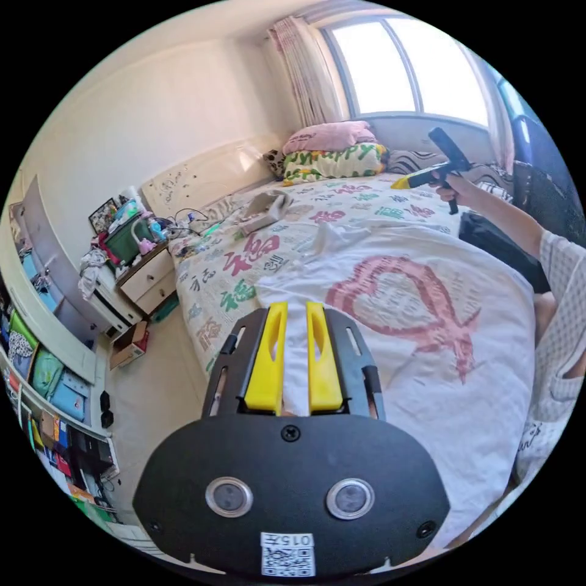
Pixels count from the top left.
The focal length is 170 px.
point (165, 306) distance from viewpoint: 1.40 metres
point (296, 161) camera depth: 1.48 metres
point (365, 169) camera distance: 1.13 metres
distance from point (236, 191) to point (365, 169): 1.51 metres
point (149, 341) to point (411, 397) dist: 1.91 metres
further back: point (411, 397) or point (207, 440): Point (411, 397)
